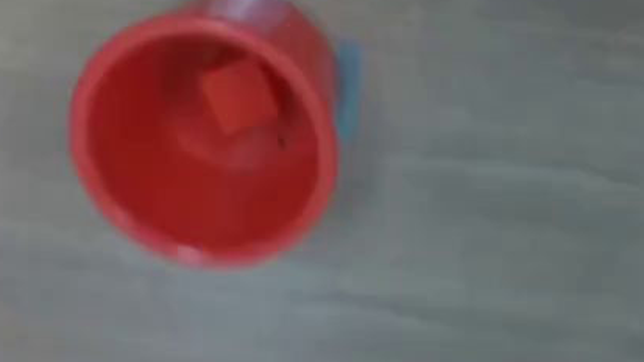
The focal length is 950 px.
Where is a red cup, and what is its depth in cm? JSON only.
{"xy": [198, 138], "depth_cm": 40.2}
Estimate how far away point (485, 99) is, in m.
0.39
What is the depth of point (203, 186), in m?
0.39
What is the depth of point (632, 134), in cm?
38.9
